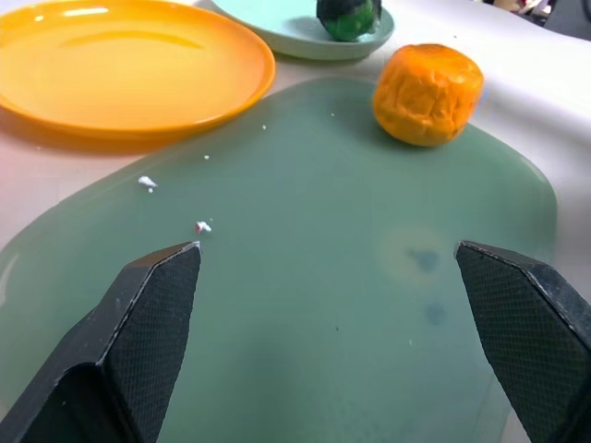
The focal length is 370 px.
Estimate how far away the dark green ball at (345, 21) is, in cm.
34.4
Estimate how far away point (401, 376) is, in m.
0.150
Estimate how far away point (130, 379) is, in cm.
6.2
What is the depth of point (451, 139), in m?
0.260
